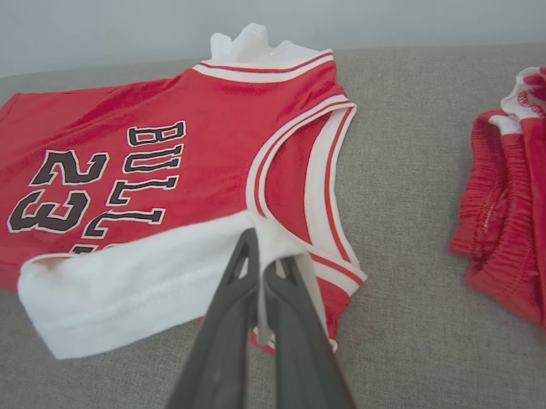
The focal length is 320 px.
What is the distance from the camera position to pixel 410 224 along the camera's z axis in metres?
0.198

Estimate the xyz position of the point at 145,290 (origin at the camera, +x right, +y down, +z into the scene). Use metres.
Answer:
(-0.048, 0.032, 0.116)

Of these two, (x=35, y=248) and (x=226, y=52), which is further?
(x=226, y=52)

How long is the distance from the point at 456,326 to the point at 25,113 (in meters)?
0.466

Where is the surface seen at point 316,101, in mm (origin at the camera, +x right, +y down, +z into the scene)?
(35, -85, 260)

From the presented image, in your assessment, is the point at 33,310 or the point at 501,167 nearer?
the point at 33,310

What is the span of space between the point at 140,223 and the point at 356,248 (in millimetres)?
155

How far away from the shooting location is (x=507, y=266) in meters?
0.151

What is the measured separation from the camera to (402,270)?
0.607 ft

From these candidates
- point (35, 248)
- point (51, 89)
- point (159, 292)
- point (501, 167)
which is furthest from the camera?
point (51, 89)

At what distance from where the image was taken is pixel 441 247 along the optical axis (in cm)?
18.8

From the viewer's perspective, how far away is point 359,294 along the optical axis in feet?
0.601

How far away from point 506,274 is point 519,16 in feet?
1.292

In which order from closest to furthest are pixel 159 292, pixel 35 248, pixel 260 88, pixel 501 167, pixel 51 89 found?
pixel 159 292 → pixel 501 167 → pixel 35 248 → pixel 260 88 → pixel 51 89

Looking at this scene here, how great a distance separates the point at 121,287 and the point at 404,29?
1.538 ft

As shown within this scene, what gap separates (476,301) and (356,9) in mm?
398

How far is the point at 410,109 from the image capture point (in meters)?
0.252

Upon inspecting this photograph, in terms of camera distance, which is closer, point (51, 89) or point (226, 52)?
point (226, 52)

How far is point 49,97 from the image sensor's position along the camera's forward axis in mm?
364

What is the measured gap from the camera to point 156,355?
0.625ft

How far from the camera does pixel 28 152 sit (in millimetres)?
306

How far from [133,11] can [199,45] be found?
11.2 centimetres

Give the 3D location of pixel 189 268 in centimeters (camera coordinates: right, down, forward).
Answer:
(-3.0, 2.3, 11.2)
